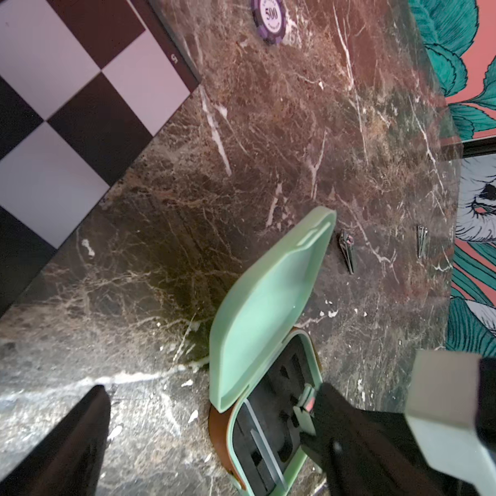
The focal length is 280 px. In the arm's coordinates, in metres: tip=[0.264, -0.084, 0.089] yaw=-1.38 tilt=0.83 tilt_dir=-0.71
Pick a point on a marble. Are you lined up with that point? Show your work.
Marble: pixel (312, 121)
Spot straight below the gripper: (121, 341)
Gap right in the image ≈ 0.184 m
Gap up in the image ≈ 0.158 m
Image right, in the arm's axes = (cos(yaw), sin(yaw)) = (cos(-1.38), sin(-1.38)) = (0.190, -0.982)
Image up, in the arm's axes = (-sin(yaw), cos(yaw)) = (0.982, 0.190)
Move = gap right × image right + gap up × image up = 0.184 × (0.190, -0.982) + 0.158 × (0.982, 0.190) = (0.190, -0.151) m
New position = tip + move = (0.264, -0.084) + (0.190, -0.151) = (0.454, -0.235) m
Length of the move = √(0.190² + (-0.151)²) = 0.243 m
Lined up (within 0.02 m)? 0.243 ≥ 0.02, so no
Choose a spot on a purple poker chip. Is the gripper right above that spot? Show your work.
Purple poker chip: pixel (276, 26)
Spot straight below the gripper: (121, 341)
Gap right in the image ≈ 0.125 m
Gap up in the image ≈ 0.213 m
Image right, in the arm's axes = (cos(yaw), sin(yaw)) = (cos(-1.38), sin(-1.38)) = (0.190, -0.982)
Image up, in the arm's axes = (-sin(yaw), cos(yaw)) = (0.982, 0.190)
Move = gap right × image right + gap up × image up = 0.125 × (0.190, -0.982) + 0.213 × (0.982, 0.190) = (0.233, -0.082) m
New position = tip + move = (0.264, -0.084) + (0.233, -0.082) = (0.497, -0.166) m
Length of the move = √(0.233² + (-0.082)²) = 0.247 m
Lined up (within 0.02 m)? 0.247 ≥ 0.02, so no
